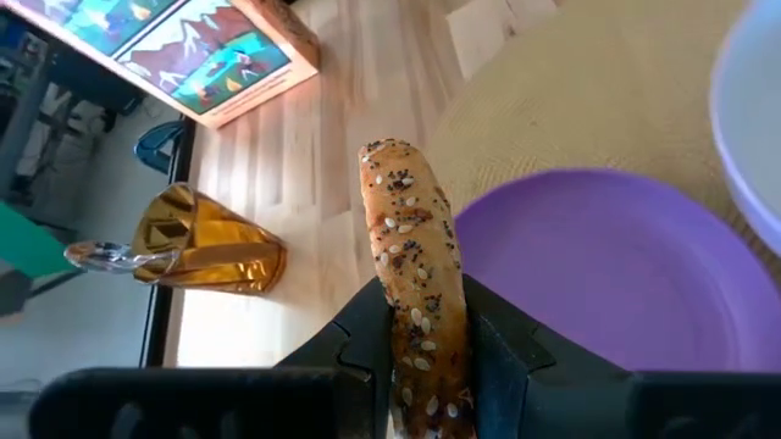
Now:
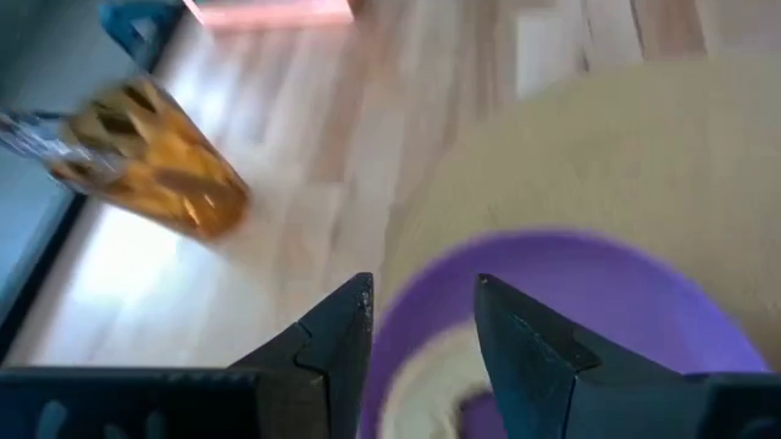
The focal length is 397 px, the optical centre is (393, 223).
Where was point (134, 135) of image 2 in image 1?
[185, 232]
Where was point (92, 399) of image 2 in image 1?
on the gripper
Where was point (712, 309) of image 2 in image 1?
[663, 192]
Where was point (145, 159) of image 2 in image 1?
[194, 244]
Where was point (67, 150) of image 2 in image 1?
[146, 260]
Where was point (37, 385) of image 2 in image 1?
on the gripper
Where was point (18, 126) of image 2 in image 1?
[109, 254]
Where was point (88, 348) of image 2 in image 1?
hidden
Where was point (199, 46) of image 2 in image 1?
[210, 144]
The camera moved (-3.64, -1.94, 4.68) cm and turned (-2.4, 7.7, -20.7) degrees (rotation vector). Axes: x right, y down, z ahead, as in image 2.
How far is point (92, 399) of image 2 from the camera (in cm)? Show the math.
Same point in image 1: it moves with the camera, so can't triangulate
Depth ≈ 3.6 cm
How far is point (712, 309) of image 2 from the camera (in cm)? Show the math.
Same point in image 1: (663, 192)
Lens distortion: small
Corrected for the turn = (663, 192) rotated by (2.4, -7.7, 20.7) degrees = (589, 260)
Shift in x = 589 − 712 = -123 px
Pixels from centre = 589 − 393 = 196 px
Depth = (focal length × move right − pixels from centre × move ahead) ÷ shift = (397 × (-3.64) − 196 × 4.68) ÷ (-123) = (-1445.08 − 917.28) ÷ (-123) = -2362.36 ÷ (-123) = 19.2 cm
